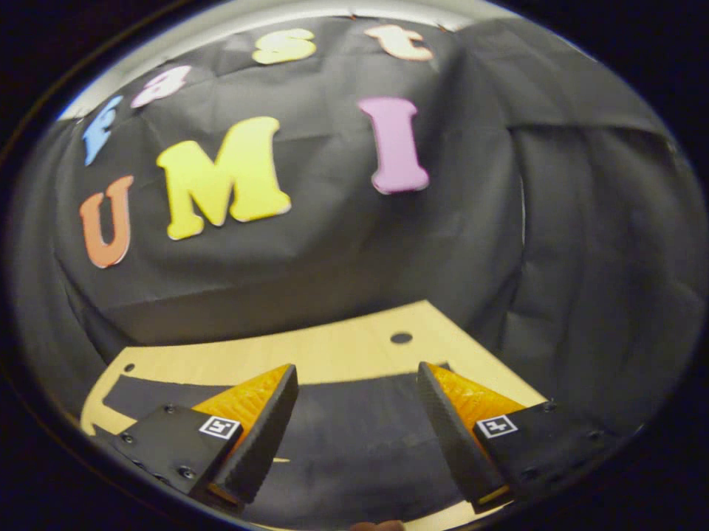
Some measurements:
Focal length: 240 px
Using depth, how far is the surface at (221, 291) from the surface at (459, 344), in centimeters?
They're about 63 centimeters apart.
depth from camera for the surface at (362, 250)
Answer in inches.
It's roughly 25 inches from the lens.
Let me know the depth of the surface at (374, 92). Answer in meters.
0.48 meters.
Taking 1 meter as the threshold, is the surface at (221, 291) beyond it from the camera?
nope
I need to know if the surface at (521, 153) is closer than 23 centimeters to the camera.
nope
